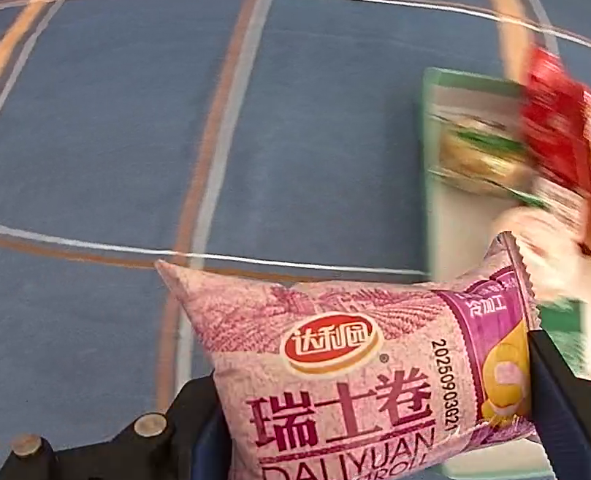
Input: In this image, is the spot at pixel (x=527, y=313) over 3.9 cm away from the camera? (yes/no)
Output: yes
